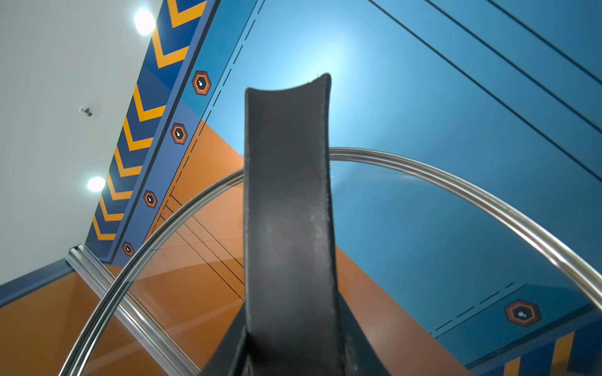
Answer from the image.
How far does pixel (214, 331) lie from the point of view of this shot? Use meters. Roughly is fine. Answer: 0.58 m.
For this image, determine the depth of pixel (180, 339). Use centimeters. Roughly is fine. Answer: 64 cm.
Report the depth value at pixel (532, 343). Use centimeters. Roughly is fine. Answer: 34 cm.
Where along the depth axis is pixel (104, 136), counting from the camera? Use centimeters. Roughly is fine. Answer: 52 cm.
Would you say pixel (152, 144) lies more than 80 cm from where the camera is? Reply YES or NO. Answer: NO.
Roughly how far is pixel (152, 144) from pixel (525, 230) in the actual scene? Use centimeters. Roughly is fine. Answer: 62 cm.
